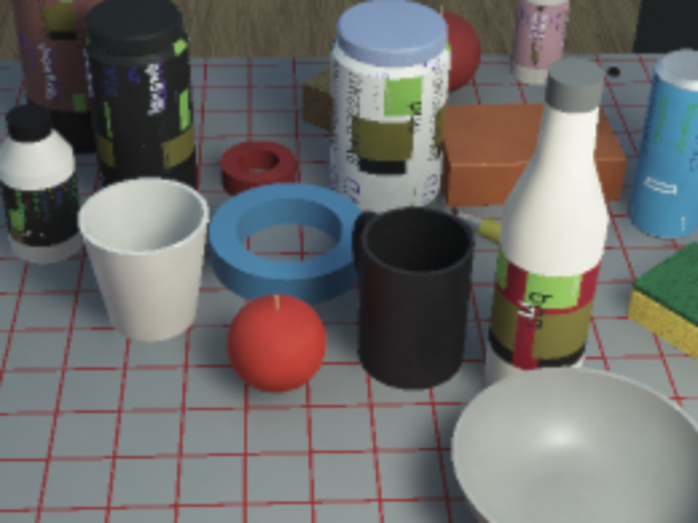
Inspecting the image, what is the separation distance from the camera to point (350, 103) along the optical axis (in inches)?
36.05

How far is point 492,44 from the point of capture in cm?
285.8

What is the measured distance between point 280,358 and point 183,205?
13.9cm

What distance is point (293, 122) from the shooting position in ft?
3.515

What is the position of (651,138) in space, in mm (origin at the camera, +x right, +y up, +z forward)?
(214, 87, 911)

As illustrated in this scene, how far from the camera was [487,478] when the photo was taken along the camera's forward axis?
74.7 centimetres

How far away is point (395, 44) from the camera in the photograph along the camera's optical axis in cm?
88.8

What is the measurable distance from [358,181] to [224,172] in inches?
4.21

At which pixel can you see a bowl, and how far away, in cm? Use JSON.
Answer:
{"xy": [583, 470], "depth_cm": 76.6}

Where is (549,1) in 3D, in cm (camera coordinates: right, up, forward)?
(16.8, 21.8, 107.8)

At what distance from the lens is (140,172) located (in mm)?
934

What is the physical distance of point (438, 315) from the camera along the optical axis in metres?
0.787

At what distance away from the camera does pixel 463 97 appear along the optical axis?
3.633 ft
